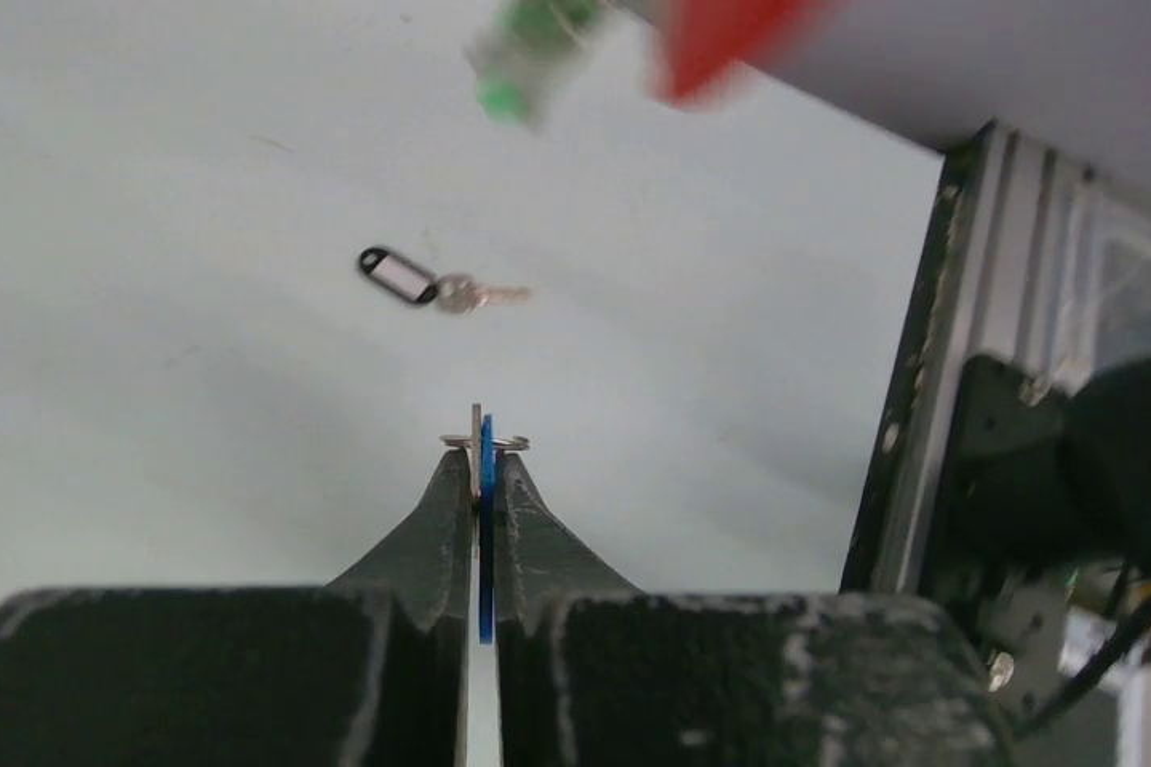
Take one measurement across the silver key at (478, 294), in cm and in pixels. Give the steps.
Actual size ~ 5.2 cm
Edges: (438, 294), (531, 294)
Apparent size = 531 - 438 = 93 px
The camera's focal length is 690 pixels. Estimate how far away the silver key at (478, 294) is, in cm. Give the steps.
Distance = focal length * actual size / apparent size = 690 * 5.2 / 93 = 38.6 cm
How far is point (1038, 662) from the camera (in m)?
0.34
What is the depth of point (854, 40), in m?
0.49
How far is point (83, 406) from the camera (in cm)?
32.5
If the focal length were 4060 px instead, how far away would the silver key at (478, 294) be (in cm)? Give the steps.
Distance = focal length * actual size / apparent size = 4060 * 5.2 / 93 = 227.0 cm
